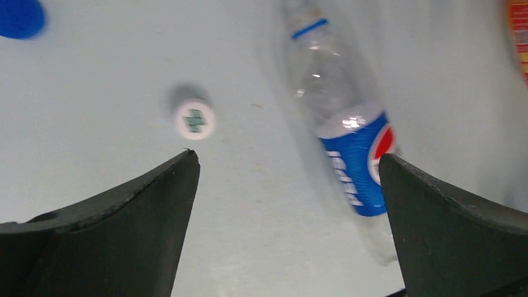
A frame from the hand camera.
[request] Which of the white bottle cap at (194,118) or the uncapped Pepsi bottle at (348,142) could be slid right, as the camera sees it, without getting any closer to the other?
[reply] The uncapped Pepsi bottle.
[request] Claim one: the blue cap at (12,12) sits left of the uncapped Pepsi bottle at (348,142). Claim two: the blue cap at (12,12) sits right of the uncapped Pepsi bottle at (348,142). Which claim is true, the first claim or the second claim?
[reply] The first claim.
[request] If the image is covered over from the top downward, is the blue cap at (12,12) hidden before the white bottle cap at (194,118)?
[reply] Yes.
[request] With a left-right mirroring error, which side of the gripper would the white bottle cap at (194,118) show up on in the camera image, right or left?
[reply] Right.
